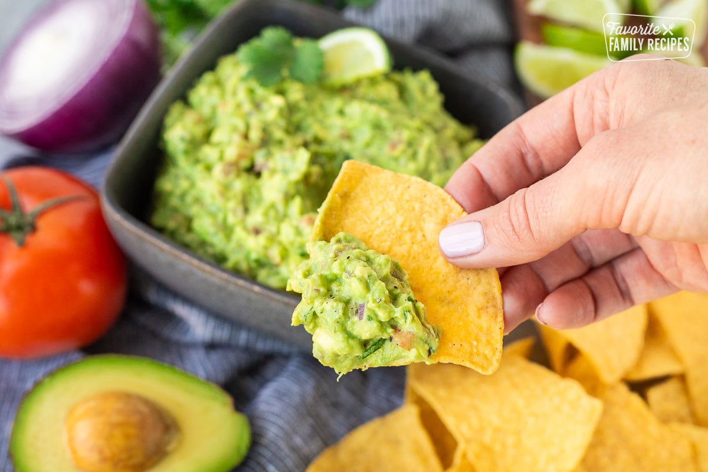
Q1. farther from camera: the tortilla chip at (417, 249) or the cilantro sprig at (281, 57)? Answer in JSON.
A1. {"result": "cilantro sprig"}

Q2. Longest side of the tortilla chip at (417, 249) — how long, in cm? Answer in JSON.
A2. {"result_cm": 8.1}

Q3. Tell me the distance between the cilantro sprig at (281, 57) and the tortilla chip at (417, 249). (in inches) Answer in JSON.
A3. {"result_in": 4.4}

